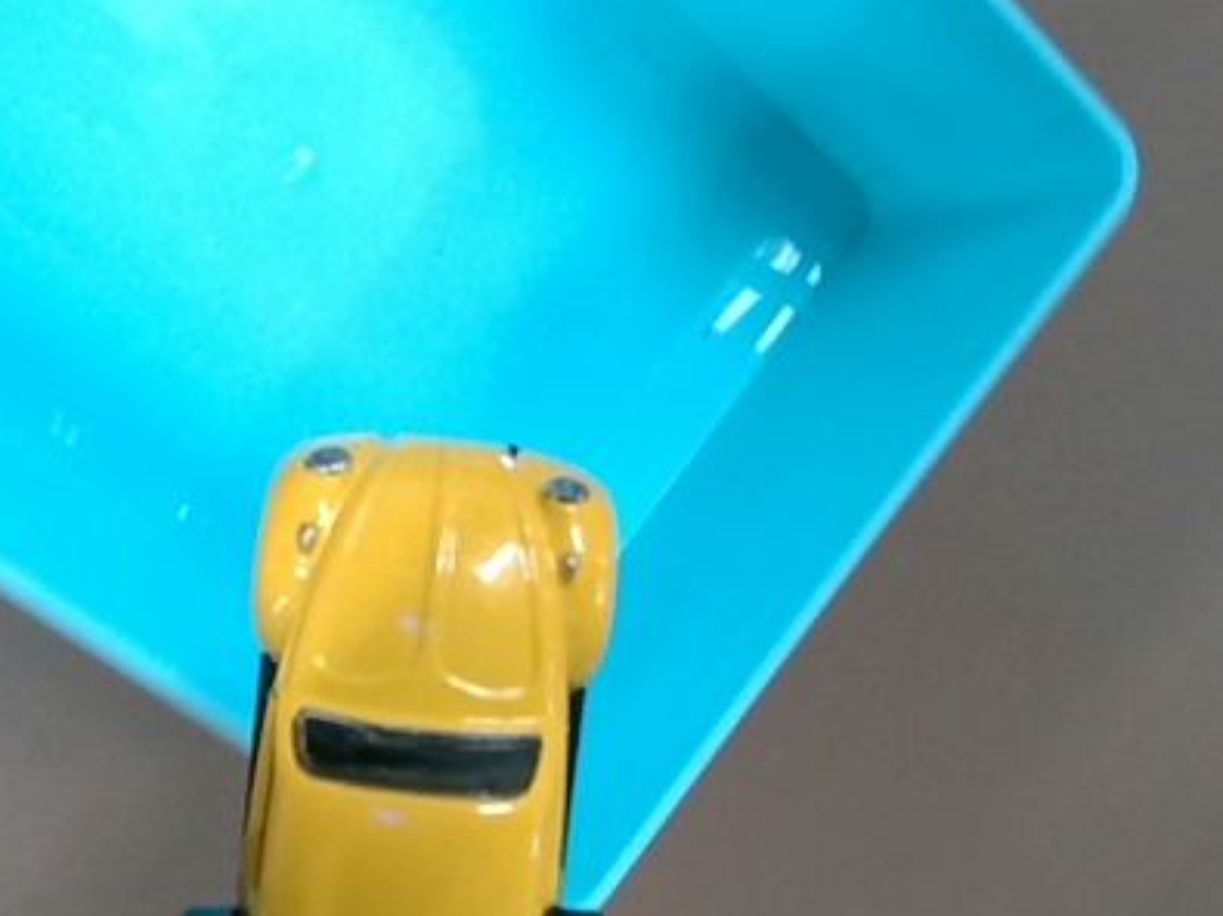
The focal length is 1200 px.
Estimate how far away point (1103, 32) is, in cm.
38.4
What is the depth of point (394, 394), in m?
0.356
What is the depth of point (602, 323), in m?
0.368
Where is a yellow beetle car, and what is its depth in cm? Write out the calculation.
Position in the image: (438, 577)
Edges: (249, 809), (563, 843)
Size in pixels = √((563 - 249)² + (843 - 809)²) = 316 px
Physical size ≈ 4.0 cm
Depth = focal length × physical size / size in pixels = 1200 × 4.0 / 316 = 15.2 cm
